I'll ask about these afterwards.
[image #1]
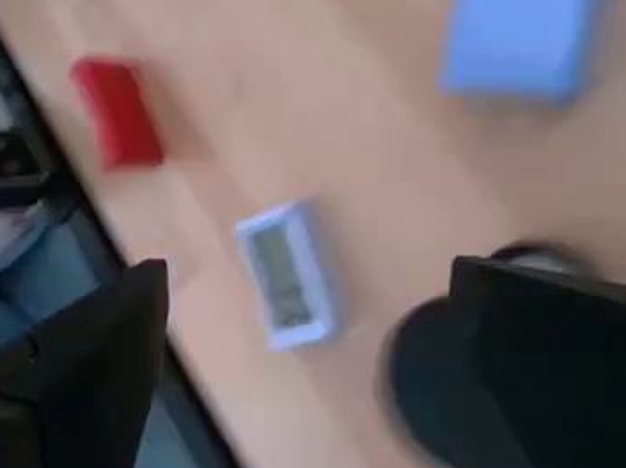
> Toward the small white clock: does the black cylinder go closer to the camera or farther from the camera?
farther
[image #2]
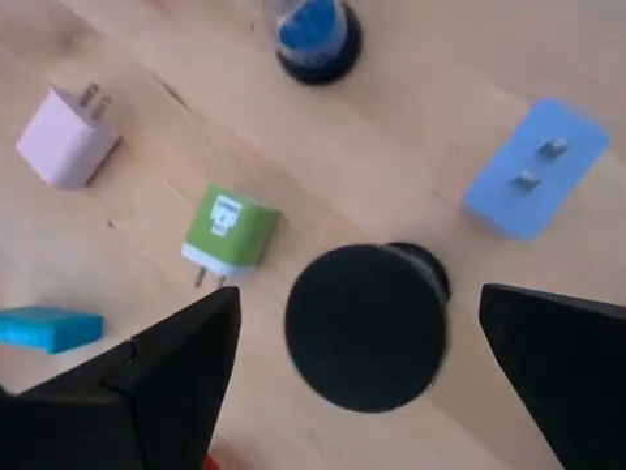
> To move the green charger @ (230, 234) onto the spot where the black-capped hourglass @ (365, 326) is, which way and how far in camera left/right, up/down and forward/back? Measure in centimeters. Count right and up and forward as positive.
+5.6, -2.4, -9.1
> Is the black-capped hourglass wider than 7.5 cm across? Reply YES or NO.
NO
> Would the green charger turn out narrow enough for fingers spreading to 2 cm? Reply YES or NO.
NO
